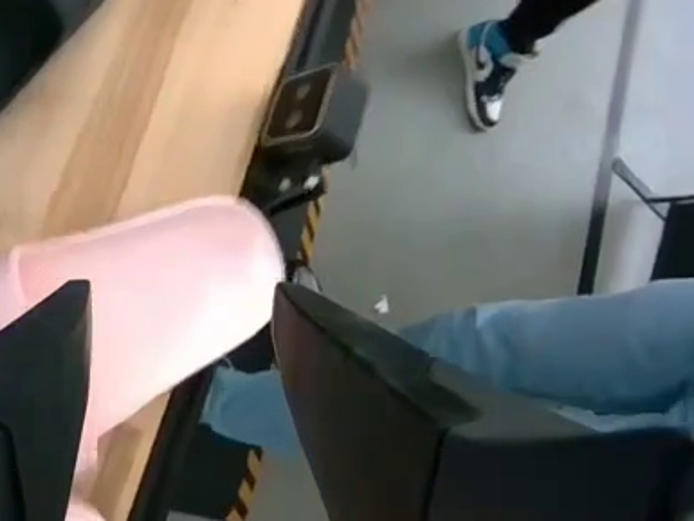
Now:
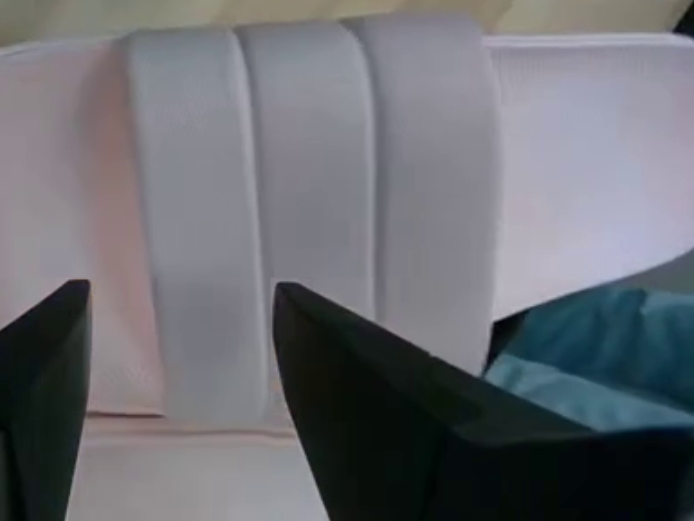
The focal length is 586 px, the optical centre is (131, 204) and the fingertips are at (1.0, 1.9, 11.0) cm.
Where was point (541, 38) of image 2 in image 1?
[122, 224]
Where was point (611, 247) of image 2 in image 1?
[191, 337]
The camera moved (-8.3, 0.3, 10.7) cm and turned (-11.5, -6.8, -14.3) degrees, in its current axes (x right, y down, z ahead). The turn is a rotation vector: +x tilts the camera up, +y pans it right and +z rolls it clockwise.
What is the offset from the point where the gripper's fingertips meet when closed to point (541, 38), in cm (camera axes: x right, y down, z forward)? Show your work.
Match in image 1: (122, 224)
Lens distortion: small
Without the rotation = (122, 224) rotated by (11.5, 6.8, 14.3) degrees = (202, 112)
Disparity in x = 202 - 541 = -339 px
Pixels from centre = 202 - 131 = 71 px
Depth = (focal length * move right - pixels from centre * move ahead) / disparity = (586 * (-8.3) - 71 * 10.7) / (-339) = (-4863.8 - 759.7) / (-339) = -5623.5 / (-339) = 16.6 cm
Right of the camera ~ 11.8 cm
Down from the camera ~ -4.8 cm
From the fingertips = (right, down, depth) - fingertips = (11.8, -4.8, 16.6) - (1.0, 1.9, 11.0) = (10.8, -6.7, 5.6) cm
Between the fingers? no
